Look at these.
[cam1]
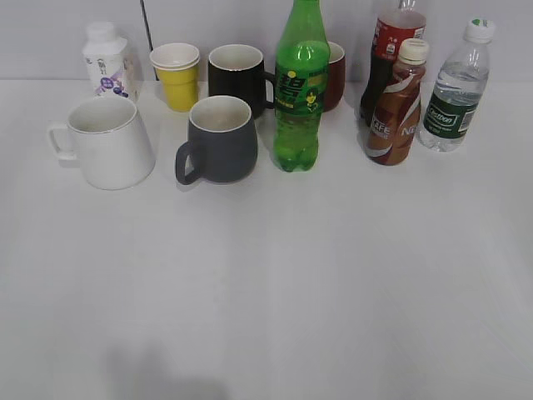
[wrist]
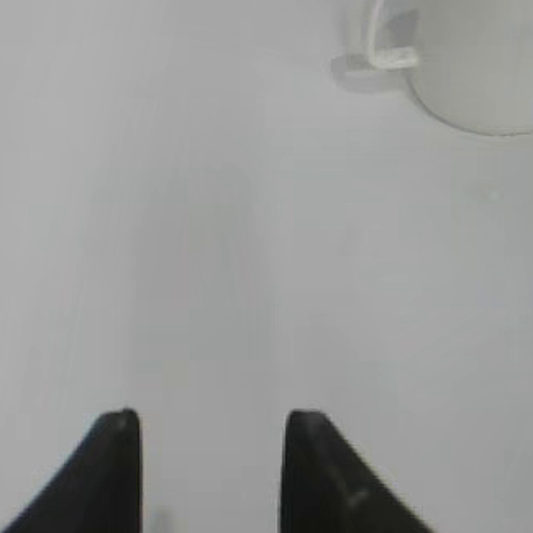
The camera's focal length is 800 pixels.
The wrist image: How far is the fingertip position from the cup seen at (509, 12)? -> Roughly 12 in
